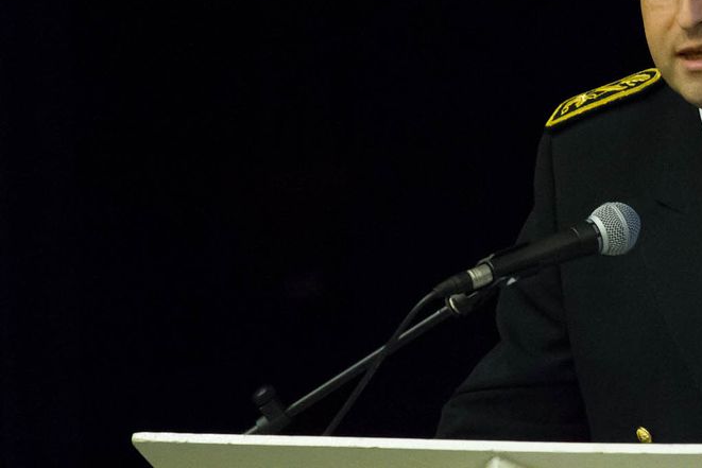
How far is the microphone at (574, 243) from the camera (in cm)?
712.5
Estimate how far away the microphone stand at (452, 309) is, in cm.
713.2
